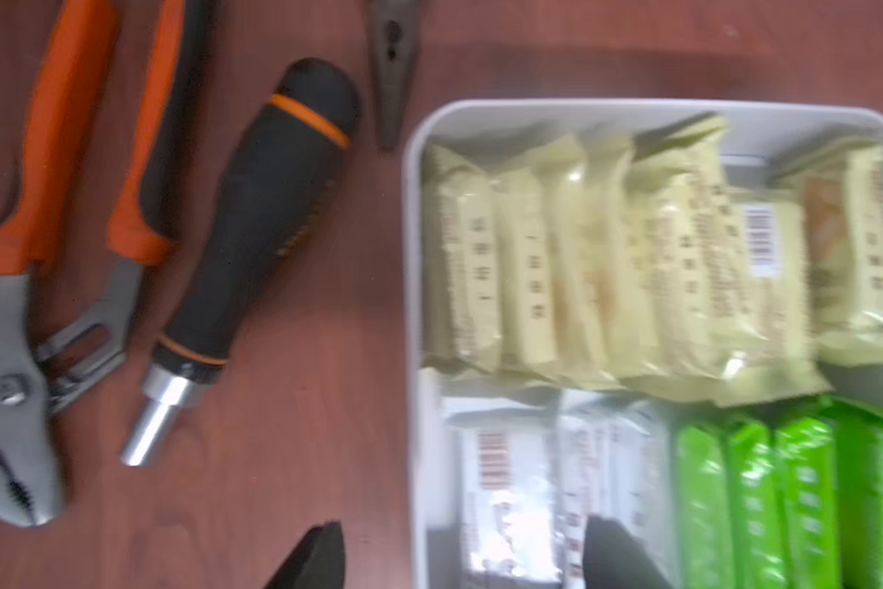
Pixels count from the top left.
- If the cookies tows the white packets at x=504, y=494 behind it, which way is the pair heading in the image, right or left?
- right
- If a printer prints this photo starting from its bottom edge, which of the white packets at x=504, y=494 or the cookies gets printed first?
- the white packets
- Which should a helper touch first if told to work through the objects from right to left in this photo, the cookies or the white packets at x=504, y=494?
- the cookies
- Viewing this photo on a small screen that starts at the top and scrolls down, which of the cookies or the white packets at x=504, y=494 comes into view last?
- the white packets
